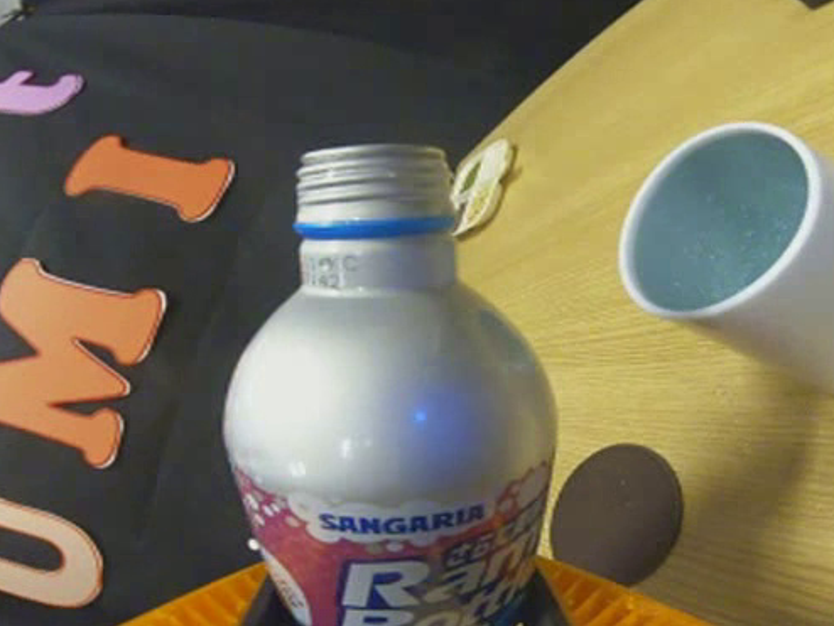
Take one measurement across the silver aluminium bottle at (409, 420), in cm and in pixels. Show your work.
Real size ≈ 5.7 cm
Edges: (235, 475), (545, 379)
Apparent size = √((545 − 235)² + (475 − 379)²) = 325 px
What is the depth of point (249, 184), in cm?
67.9
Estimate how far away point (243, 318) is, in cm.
70.2
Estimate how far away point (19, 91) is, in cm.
60.8
